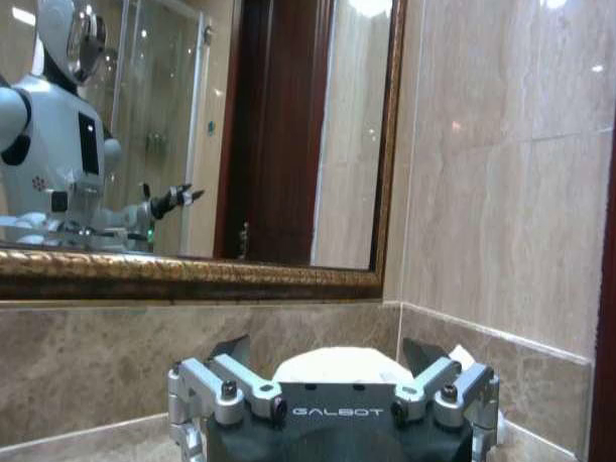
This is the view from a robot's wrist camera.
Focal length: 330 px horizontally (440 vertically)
camera distance the spot at pixel x=232, y=183 minus the spot at pixel x=319, y=94 - 0.49 m
camera distance the spot at pixel x=125, y=89 minus the spot at pixel x=305, y=245 - 0.67 m
camera distance the spot at pixel x=124, y=171 minus the spot at pixel x=405, y=320 - 1.13 m
